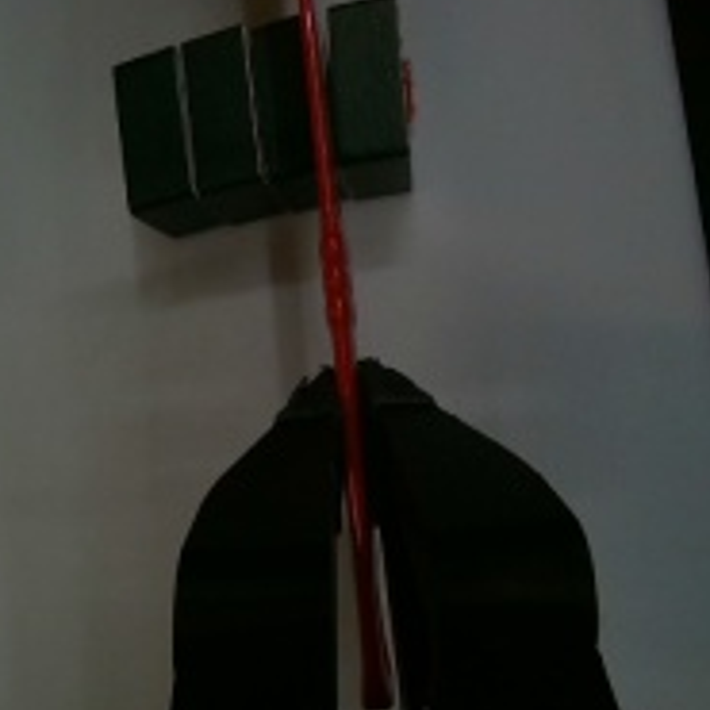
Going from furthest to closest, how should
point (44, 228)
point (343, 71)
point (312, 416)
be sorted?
point (44, 228), point (343, 71), point (312, 416)

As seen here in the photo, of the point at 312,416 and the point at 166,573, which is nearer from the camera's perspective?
the point at 312,416

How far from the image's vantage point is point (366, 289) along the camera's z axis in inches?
7.98

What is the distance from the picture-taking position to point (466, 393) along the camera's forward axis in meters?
0.198

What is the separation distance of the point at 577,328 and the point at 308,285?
89 mm

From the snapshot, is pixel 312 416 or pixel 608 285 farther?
pixel 608 285

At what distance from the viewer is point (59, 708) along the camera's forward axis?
0.702 feet

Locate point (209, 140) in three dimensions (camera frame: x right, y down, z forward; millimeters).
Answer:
(-42, -46, 169)

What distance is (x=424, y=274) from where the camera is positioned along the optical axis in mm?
201

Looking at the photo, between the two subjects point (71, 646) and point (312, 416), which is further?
point (71, 646)

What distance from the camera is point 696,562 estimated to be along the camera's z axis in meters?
0.191

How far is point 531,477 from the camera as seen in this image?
0.278 feet

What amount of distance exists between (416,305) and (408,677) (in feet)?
0.361

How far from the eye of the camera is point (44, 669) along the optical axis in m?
0.215

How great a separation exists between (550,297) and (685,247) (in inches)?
1.71

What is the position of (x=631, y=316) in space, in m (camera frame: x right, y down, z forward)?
(0.088, -0.009, 0.195)

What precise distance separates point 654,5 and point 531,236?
71 mm

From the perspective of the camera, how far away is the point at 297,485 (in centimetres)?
8.7

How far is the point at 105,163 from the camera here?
22.0cm

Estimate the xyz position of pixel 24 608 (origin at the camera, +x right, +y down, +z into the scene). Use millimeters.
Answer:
(-121, 70, 216)

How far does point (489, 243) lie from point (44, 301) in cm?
16.4

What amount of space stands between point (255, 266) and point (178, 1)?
3.31 inches

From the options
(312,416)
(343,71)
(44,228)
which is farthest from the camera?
(44,228)
